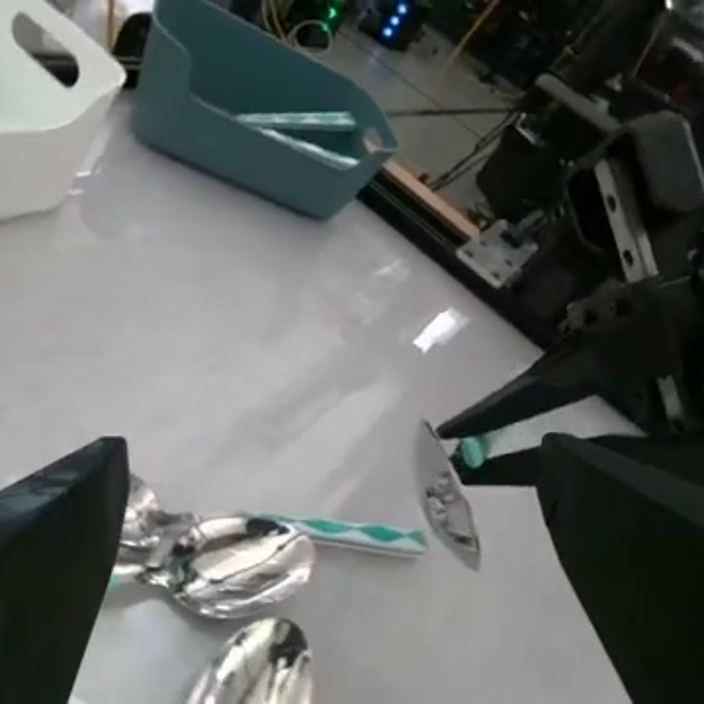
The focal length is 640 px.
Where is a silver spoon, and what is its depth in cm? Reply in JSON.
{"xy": [257, 673], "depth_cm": 20.2}
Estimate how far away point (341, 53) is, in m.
4.20
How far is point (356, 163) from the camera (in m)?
0.48
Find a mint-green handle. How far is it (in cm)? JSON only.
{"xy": [366, 536], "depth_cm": 28.1}
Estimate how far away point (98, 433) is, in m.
0.27
